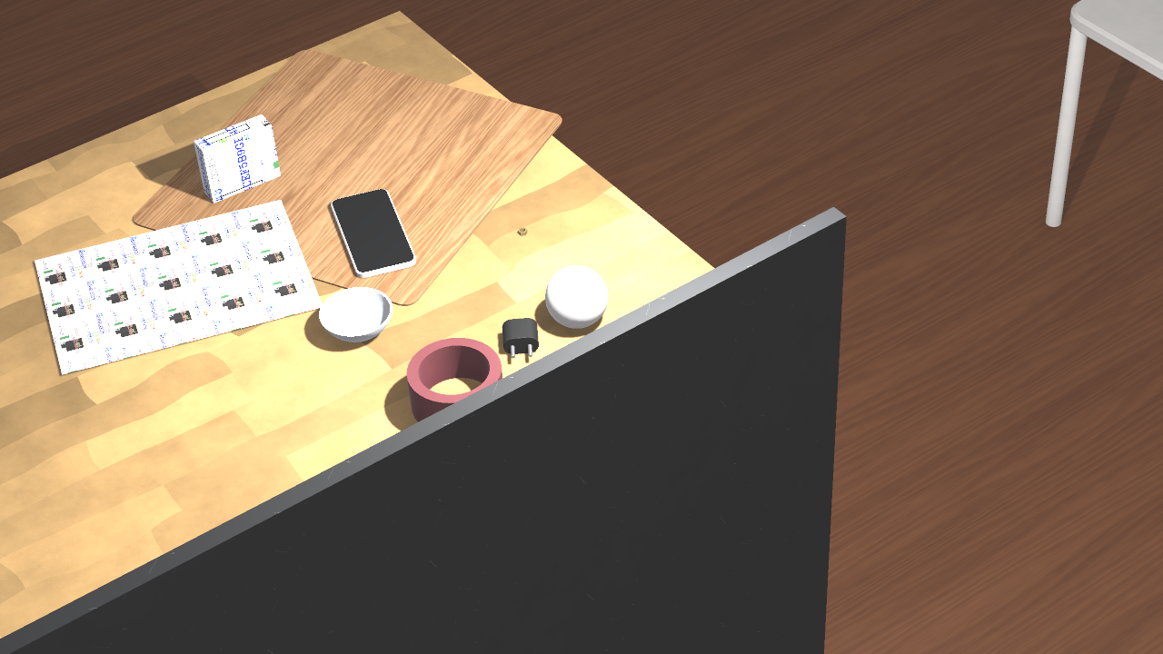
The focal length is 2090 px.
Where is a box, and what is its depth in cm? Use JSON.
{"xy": [237, 158], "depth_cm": 249.6}
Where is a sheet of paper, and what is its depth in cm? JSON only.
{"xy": [174, 286], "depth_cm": 240.3}
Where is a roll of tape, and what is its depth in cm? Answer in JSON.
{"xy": [449, 366], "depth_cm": 225.9}
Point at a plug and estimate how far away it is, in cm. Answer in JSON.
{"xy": [520, 336], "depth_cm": 228.1}
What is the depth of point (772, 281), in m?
2.12
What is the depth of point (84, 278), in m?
2.42
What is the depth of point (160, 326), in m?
2.35
